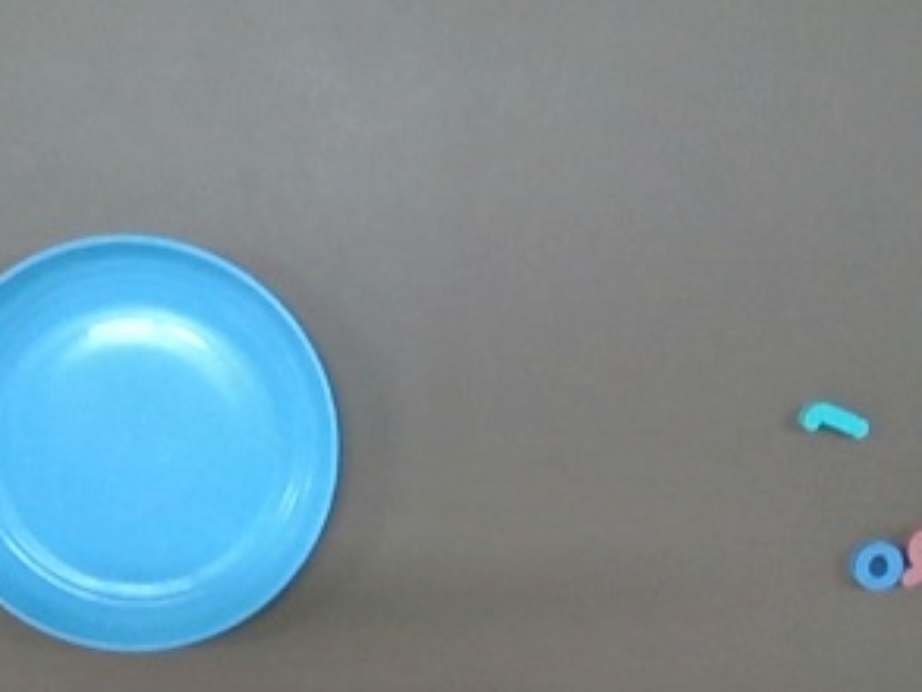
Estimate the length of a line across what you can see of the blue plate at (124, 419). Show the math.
Real size ~ 19.7 cm
Edge pixels: (130, 237), (130, 649)
Size in pixels = 649 - 237 = 412 px
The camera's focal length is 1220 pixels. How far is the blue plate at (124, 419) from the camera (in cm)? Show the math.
Distance = focal length * real size / size in pixels = 1220 * 19.7 / 412 = 58.3 cm
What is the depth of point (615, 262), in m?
0.593
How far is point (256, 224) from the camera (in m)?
0.587
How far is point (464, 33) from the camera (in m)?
0.574
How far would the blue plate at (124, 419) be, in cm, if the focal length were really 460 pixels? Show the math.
Distance = focal length * real size / size in pixels = 460 * 19.7 / 412 = 22.0 cm
